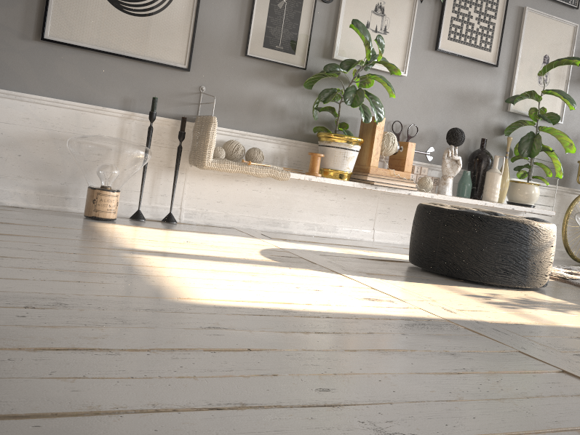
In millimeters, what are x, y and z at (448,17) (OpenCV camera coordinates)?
(1124, -1421, 4471)

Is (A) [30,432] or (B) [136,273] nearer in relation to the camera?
(A) [30,432]

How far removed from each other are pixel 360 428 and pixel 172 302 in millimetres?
850

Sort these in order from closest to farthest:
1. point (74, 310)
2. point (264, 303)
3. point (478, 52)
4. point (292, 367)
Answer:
1. point (292, 367)
2. point (74, 310)
3. point (264, 303)
4. point (478, 52)

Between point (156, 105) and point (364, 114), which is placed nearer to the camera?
point (156, 105)

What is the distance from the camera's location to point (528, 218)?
3190 mm

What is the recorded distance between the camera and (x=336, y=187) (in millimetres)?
4296

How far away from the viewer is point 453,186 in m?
4.71

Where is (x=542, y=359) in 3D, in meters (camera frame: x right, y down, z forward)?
(0.69, 0.39, 1.76)

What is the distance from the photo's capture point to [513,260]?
9.85 feet

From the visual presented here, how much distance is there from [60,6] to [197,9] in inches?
29.3

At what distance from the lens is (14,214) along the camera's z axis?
3.10 metres

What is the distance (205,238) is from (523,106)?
2.90 metres

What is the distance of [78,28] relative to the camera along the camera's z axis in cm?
348

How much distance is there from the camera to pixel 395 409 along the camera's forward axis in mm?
1222

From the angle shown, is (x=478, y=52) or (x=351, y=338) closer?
(x=351, y=338)

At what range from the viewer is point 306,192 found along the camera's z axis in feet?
13.8

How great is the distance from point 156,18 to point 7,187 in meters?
1.23

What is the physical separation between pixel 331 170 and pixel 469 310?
1.77 m

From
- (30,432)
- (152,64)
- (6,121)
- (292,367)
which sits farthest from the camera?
(152,64)

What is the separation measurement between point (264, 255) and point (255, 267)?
1.20 feet

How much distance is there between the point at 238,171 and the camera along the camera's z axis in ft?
12.0

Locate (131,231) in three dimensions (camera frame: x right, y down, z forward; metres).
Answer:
(-0.76, 0.07, 3.13)
